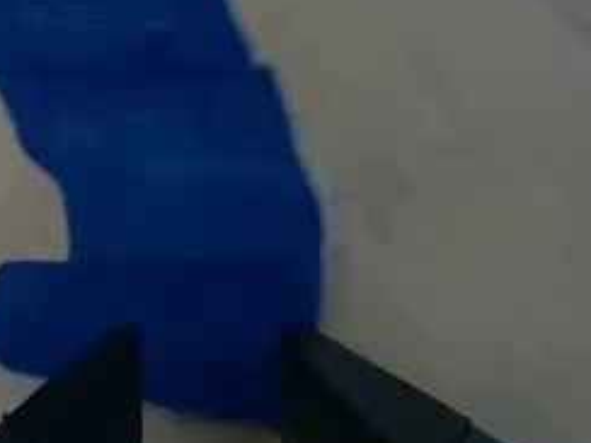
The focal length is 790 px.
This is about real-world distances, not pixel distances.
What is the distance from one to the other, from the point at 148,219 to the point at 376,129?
0.04 metres

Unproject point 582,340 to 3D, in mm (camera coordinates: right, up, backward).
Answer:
(38, -16, -117)

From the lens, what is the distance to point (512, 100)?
0.443ft

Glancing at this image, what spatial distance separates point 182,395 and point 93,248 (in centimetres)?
3.4

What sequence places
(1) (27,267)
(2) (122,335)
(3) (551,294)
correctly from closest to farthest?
(2) (122,335) → (3) (551,294) → (1) (27,267)

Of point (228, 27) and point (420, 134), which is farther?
point (228, 27)

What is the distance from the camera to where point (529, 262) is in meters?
0.12

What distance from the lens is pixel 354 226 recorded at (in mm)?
133

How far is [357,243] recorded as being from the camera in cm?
13.2

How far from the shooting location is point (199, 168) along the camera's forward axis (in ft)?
0.47

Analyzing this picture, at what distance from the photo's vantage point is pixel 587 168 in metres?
0.13

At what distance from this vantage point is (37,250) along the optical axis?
0.15m

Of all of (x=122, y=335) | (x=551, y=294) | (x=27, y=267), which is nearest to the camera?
(x=122, y=335)

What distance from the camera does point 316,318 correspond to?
128mm

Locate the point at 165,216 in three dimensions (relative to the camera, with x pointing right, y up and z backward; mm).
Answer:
(-24, 1, -141)

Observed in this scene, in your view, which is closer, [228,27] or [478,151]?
[478,151]

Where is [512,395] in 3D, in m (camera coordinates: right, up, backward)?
(0.029, -0.024, -0.116)

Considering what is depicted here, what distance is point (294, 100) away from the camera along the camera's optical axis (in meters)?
0.15

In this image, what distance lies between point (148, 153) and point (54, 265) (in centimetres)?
2.8

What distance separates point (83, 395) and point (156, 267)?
62mm

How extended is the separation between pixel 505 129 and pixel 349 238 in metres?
0.03

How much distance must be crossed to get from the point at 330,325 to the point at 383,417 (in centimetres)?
4.9
